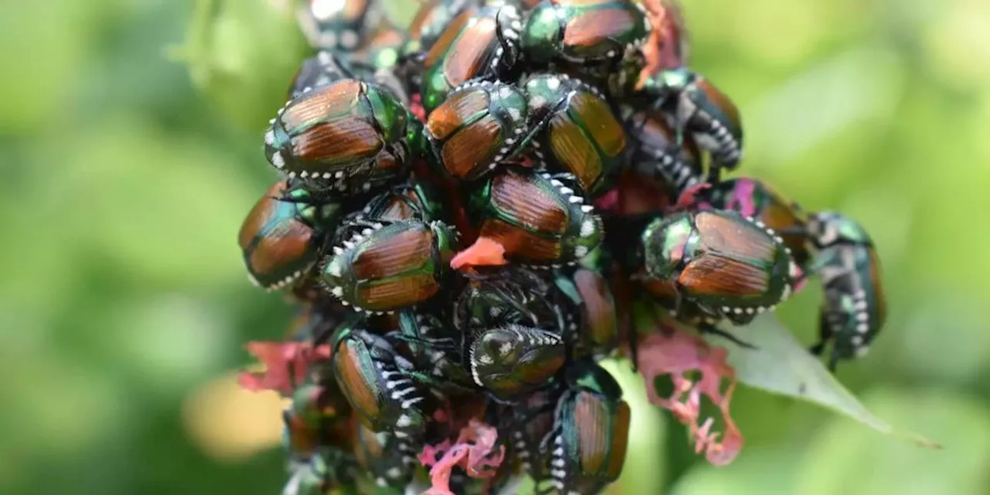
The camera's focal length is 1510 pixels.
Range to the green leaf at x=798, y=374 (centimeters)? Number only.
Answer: 10.2
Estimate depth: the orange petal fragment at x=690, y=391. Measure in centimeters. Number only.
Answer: 10.5
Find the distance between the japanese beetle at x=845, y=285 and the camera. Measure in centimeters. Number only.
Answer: 11.5
